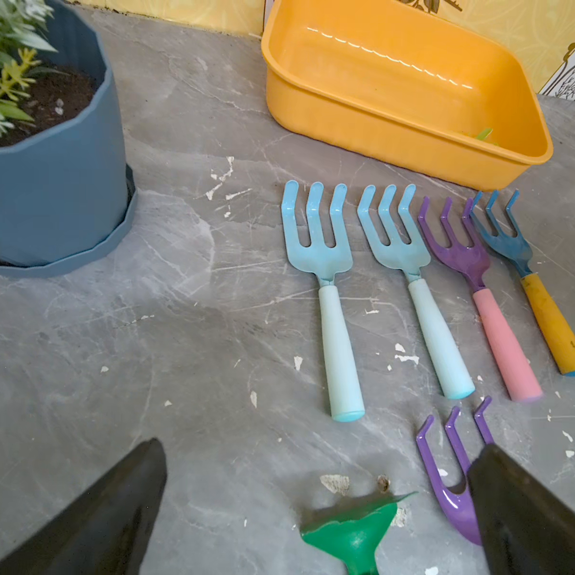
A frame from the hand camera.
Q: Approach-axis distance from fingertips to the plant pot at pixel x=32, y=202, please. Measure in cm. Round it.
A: 11 cm
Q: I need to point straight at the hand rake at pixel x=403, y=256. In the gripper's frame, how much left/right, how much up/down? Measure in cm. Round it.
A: 10 cm to the right, 4 cm down
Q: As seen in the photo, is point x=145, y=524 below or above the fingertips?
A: below
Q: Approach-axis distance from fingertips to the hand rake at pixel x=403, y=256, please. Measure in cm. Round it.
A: 24 cm
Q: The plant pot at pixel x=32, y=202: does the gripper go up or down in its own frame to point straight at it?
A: up
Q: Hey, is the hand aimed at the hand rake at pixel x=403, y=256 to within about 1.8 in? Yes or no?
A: no
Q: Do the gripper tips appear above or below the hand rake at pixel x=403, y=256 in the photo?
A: below
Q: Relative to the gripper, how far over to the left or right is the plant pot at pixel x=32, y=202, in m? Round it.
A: 0.15 m to the left
